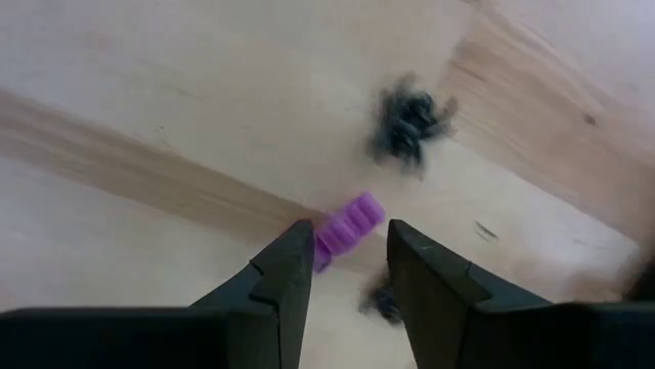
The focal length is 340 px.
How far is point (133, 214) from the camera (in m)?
0.108
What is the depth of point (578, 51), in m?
0.122
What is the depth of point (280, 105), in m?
0.107
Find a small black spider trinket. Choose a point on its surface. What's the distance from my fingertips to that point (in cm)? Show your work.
Where the fingertips would meet: pixel (356, 240), depth ≈ 10.9 cm
Small black spider trinket: pixel (410, 122), depth ≈ 11.5 cm
Forward = object depth - fingertip depth = 11.5 - 10.9 = 0.6 cm
Right of the fingertips ≈ 2.0 cm
Down from the fingertips ≈ -3.9 cm
Total distance = sqrt(forward^2 + right^2 + down^2) = sqrt(0.6^2 + 2.0^2 + (-3.9)^2) = 4.4 cm
